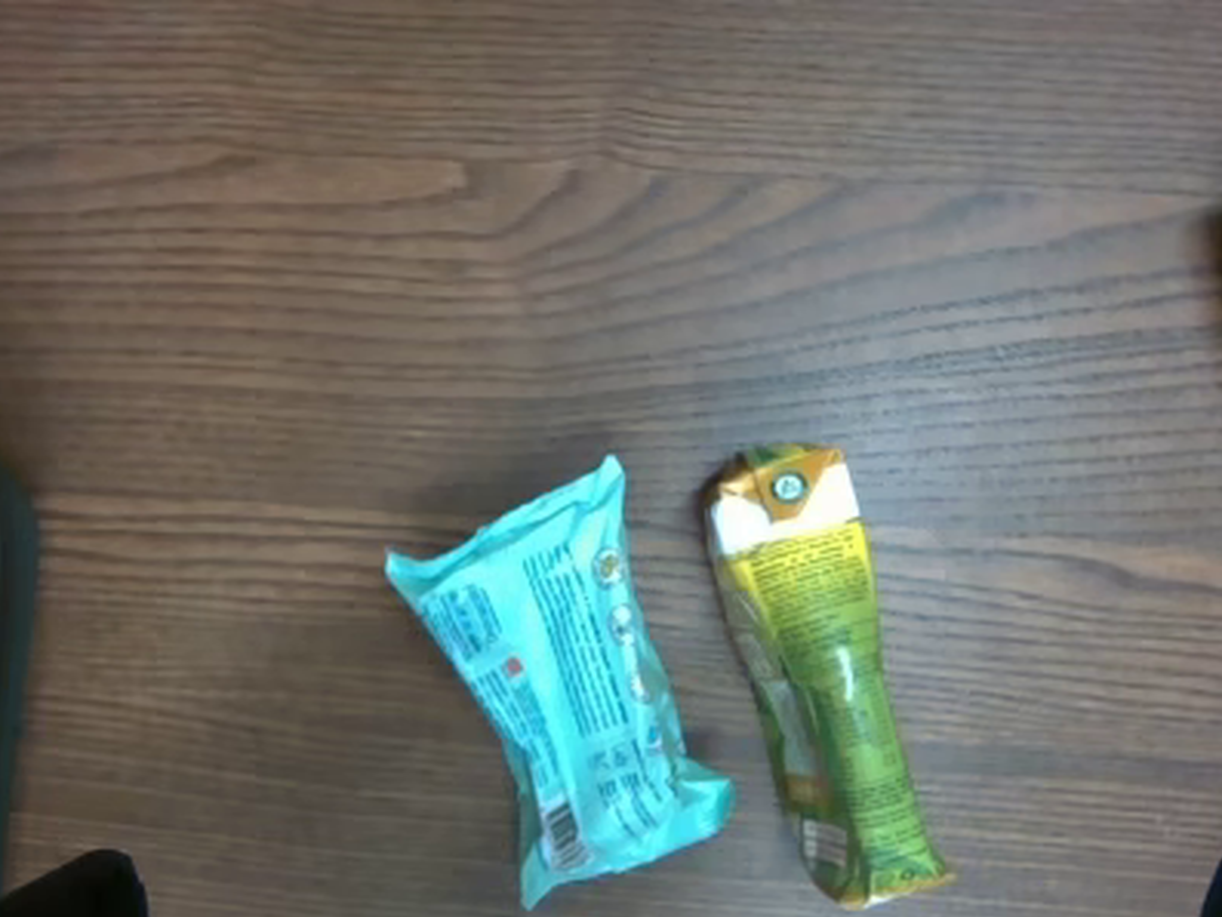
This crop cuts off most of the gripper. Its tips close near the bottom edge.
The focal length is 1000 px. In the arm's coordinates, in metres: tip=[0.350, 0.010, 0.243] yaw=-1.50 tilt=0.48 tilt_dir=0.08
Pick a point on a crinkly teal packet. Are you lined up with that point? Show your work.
Crinkly teal packet: at (561, 684)
Going straight down, the gripper lands at: (656, 680)
Offset right in the image ~ -0.029 m
Offset up in the image ~ -0.002 m
Image right, in the arm's axes = (cos(yaw), sin(yaw)) = (cos(-1.50), sin(-1.50)) = (0.071, -0.997)
Image up, in the arm's axes = (-sin(yaw), cos(yaw)) = (0.997, 0.071)
Move = offset right * image right + offset up * image up = -0.029 * (0.071, -0.997) + (-0.002) * (0.997, 0.071) = (-0.004, 0.029) m
Target = tip + move = (0.350, 0.010) + (-0.004, 0.029) = (0.346, 0.039) m
Length of the move = sqrt((-0.004)**2 + 0.029**2) = 0.029 m
Lined up (within 0.02 m)? 0.029 >= 0.02, so no
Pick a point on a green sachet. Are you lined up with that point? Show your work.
Green sachet: at (820, 669)
Going straight down, the gripper lands at: (656, 680)
Offset right in the image ~ 0.048 m
Offset up in the image ~ 0.007 m
Image right, in the arm's axes = (cos(yaw), sin(yaw)) = (cos(-1.50), sin(-1.50)) = (0.071, -0.997)
Image up, in the arm's axes = (-sin(yaw), cos(yaw)) = (0.997, 0.071)
Move = offset right * image right + offset up * image up = 0.048 * (0.071, -0.997) + 0.007 * (0.997, 0.071) = (0.010, -0.047) m
Target = tip + move = (0.350, 0.010) + (0.010, -0.047) = (0.360, -0.037) m
Length of the move = sqrt(0.010**2 + (-0.047)**2) = 0.048 m
Lined up (within 0.02 m)? 0.048 >= 0.02, so no
